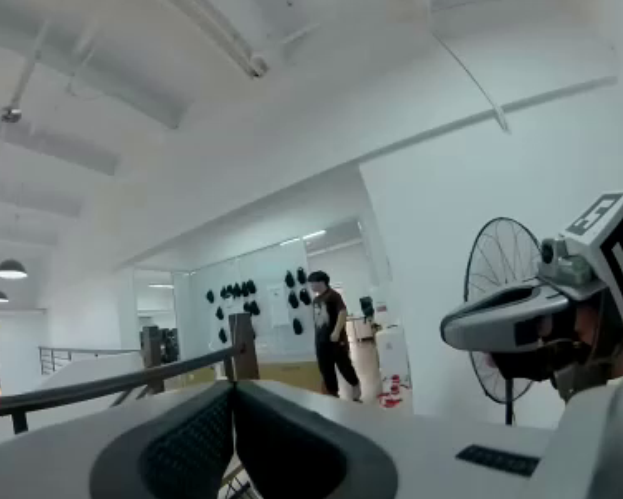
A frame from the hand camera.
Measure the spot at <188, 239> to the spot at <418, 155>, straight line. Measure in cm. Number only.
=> 217.5
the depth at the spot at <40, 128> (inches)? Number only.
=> 64.2
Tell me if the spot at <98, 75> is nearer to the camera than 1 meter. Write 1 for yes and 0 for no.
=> 0
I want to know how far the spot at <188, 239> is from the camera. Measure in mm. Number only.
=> 2372
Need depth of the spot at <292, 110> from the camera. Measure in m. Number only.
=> 1.955
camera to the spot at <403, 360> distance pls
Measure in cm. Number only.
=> 240.1
